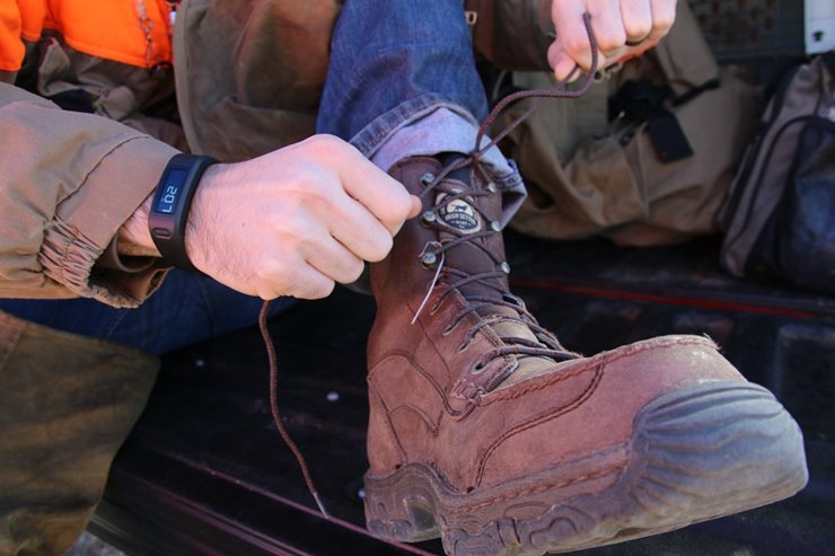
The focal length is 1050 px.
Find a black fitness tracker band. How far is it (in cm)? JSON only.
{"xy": [175, 206], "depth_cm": 68.8}
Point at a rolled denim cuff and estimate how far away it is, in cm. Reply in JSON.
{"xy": [437, 138], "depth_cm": 79.9}
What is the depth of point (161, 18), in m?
1.02
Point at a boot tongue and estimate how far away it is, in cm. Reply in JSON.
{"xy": [476, 249], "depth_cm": 79.9}
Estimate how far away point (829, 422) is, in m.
0.88
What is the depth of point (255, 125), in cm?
99.1
